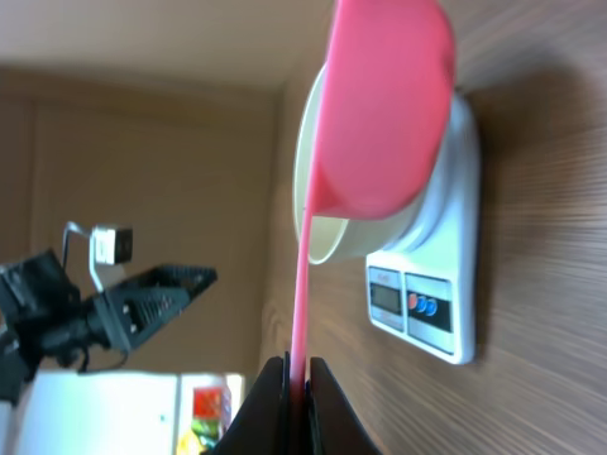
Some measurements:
* **the spot at pixel (539, 378) distance to camera:** 24.0 cm
* **which nearer the spot at pixel (5, 391) vs the spot at pixel (157, 418):** the spot at pixel (5, 391)
* **the spot at pixel (300, 410) camera distance:** 7.8 cm
* **the spot at pixel (116, 331) camera depth:** 40.7 cm
* **the spot at pixel (220, 391) distance from lens:** 201.5 cm
